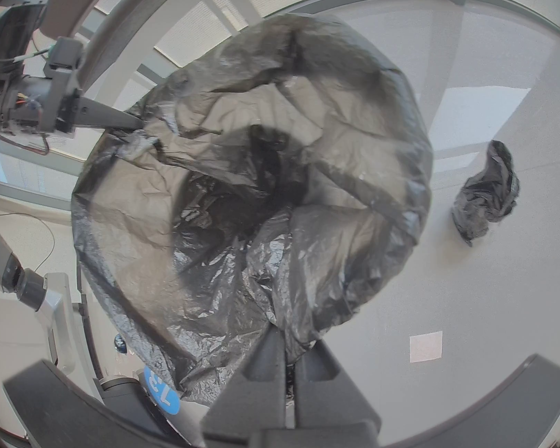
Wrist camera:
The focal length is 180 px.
So how far away from us is the spot at (438,198) in this picture (centimeters)? 26.9 cm
Checking: how far is the spot at (442,278) from my camera right now (centimeters)? 24.9 cm
Quick one: depth of the spot at (427,310) (centimeters)? 25.3 cm
How much distance separates the camera from the spot at (424,344) (centimeters)? 24.1 cm
